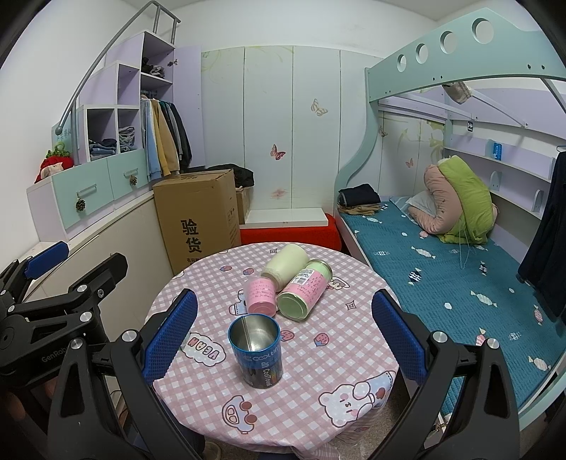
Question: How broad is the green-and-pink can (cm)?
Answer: 7cm

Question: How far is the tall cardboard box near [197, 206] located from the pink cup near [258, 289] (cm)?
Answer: 88cm

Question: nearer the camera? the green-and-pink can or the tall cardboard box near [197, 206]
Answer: The green-and-pink can

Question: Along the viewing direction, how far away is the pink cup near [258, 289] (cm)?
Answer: 41cm

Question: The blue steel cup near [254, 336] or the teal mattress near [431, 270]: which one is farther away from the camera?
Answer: The teal mattress

